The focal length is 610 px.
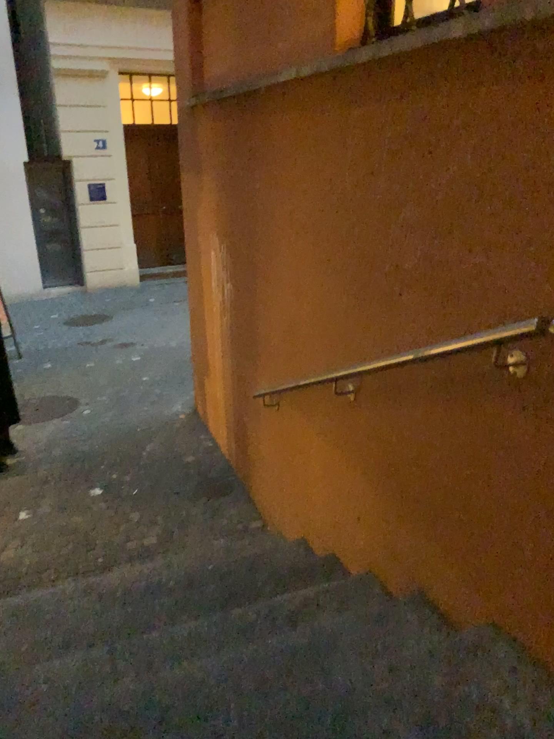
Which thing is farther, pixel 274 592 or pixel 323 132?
pixel 274 592

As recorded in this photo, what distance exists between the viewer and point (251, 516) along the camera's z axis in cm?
384

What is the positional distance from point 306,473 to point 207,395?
6.68ft

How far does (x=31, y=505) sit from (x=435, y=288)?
327 centimetres

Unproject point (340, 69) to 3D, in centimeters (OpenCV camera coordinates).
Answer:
(23, -104, 217)

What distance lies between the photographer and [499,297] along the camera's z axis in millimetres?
1539

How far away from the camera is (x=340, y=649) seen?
1845 mm

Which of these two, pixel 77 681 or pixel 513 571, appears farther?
pixel 77 681

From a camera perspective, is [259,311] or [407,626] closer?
[407,626]

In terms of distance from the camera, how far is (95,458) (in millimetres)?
4602

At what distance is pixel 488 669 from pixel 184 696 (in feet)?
2.61

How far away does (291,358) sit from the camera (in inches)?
117

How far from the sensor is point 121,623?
7.84ft

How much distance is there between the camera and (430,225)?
1.78m

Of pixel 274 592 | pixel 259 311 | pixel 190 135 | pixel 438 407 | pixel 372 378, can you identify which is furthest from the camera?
pixel 190 135

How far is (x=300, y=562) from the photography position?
287 cm

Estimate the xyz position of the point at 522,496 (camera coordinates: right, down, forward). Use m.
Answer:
(0.63, 0.34, 1.55)

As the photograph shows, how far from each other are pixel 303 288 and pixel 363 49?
1.07 metres

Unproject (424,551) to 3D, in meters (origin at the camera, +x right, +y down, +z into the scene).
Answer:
(0.49, 0.63, 2.03)

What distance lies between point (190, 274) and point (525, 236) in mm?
3502

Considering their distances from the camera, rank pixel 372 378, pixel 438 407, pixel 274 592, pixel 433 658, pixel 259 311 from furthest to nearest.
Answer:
pixel 259 311, pixel 274 592, pixel 372 378, pixel 438 407, pixel 433 658

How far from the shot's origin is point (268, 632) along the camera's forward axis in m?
2.02

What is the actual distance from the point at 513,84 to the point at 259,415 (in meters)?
2.44
